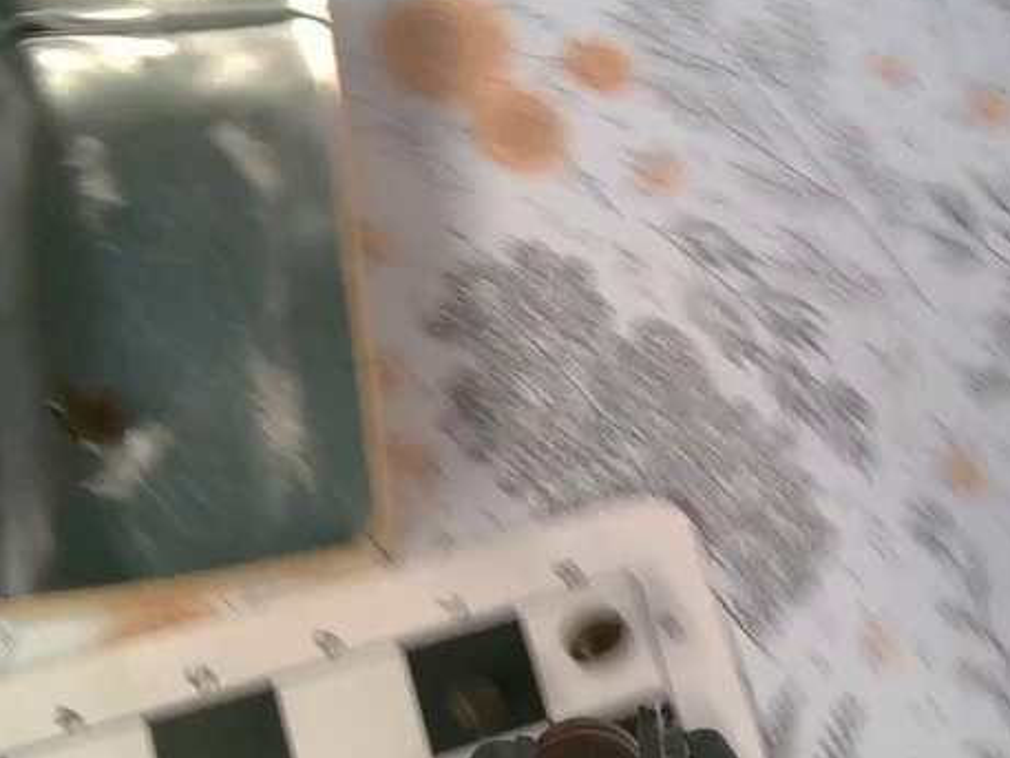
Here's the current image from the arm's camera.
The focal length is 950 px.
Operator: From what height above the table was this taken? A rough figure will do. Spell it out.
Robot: Twenty-nine centimetres
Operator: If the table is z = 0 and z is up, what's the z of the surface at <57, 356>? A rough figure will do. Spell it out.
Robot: Zero centimetres
